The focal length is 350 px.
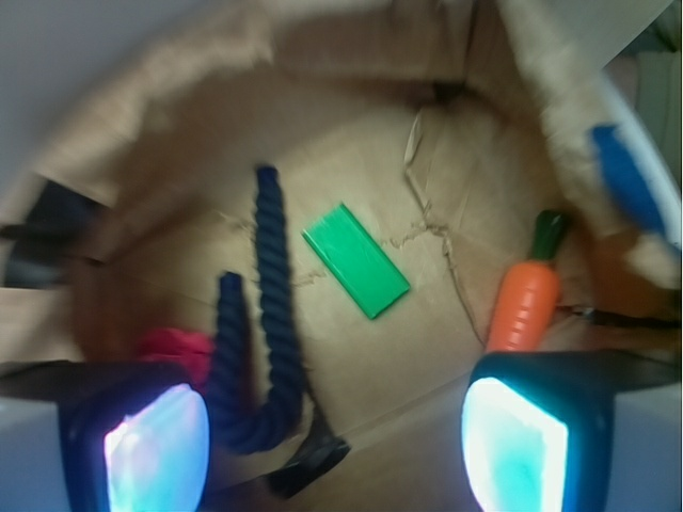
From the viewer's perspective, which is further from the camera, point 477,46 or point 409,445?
point 409,445

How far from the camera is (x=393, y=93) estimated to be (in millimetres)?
215

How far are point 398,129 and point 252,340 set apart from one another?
15.6 centimetres

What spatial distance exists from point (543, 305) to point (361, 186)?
12.1 cm

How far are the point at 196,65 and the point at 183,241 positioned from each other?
112 millimetres

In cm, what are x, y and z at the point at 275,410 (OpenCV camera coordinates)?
(-2.4, 7.2, 16.8)

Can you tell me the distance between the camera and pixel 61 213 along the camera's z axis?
119 millimetres

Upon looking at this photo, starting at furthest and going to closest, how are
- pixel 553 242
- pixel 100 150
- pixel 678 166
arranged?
pixel 678 166 > pixel 553 242 > pixel 100 150

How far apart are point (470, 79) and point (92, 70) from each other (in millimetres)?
169

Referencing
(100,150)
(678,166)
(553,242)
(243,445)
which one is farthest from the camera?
(678,166)

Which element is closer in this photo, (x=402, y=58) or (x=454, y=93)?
(x=402, y=58)

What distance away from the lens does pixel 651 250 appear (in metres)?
0.100

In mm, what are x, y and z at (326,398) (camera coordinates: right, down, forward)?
(1, 79, 201)

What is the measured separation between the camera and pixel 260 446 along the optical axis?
15.9cm

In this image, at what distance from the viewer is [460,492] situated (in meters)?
0.188

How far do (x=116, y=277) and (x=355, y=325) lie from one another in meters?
0.150

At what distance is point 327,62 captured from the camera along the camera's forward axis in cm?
16.3

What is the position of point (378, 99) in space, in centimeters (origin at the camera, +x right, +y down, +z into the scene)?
(3.3, -10.1, 21.7)

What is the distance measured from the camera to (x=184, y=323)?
209mm

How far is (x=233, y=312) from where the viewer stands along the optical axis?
189 millimetres

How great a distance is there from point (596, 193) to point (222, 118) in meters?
0.177

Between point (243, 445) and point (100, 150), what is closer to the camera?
point (100, 150)

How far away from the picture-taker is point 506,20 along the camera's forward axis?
0.120m
